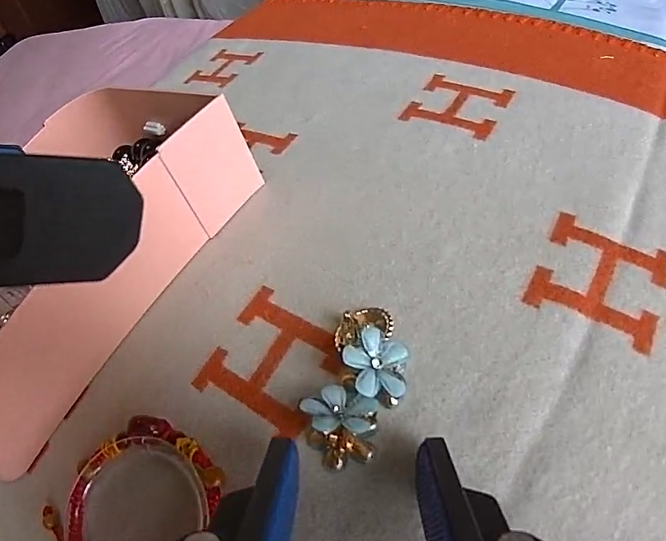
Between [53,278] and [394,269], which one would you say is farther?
[394,269]

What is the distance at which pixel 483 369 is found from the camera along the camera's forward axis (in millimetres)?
137

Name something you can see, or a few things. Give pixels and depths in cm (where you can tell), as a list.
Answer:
- H-patterned blanket (595, 414): 11.9 cm
- red cord bracelet (147, 490)

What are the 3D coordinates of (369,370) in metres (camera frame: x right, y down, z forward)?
(0.010, 0.027, 0.133)

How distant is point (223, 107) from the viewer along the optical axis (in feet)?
0.597

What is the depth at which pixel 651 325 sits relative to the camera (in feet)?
0.424

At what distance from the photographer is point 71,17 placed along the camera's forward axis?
2479mm

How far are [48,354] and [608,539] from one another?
187 mm

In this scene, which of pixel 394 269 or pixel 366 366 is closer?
pixel 366 366

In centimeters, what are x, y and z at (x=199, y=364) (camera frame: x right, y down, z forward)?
(-4.7, 3.2, 16.5)

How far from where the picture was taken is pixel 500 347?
139 millimetres

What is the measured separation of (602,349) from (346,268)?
3.58 inches

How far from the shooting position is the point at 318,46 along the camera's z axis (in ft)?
0.966

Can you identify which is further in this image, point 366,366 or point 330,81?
point 330,81

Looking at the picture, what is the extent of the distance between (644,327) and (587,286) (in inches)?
0.93

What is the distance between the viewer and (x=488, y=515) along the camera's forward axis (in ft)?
0.273

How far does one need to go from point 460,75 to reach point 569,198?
0.338ft

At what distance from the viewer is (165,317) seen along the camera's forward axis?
0.598ft
